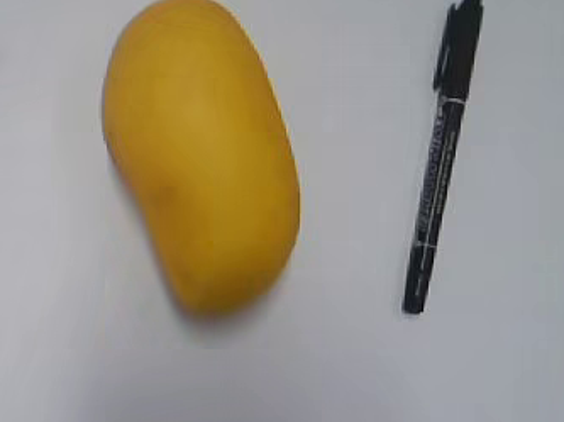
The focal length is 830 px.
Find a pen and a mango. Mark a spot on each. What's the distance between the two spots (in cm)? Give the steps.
Pen: pixel (463, 21), depth ≈ 35.2 cm
Mango: pixel (197, 136), depth ≈ 28.3 cm
Difference in the image plane ≈ 12.6 cm
Depth difference = 35.2 − 28.3 = 6.9 cm
Straight-line distance = √(difference in the image plane² + depth difference²) = √(12.6² + 6.9²) = 14.4 cm
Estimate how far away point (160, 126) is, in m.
0.285
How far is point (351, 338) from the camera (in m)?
0.339
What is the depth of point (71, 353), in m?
0.324
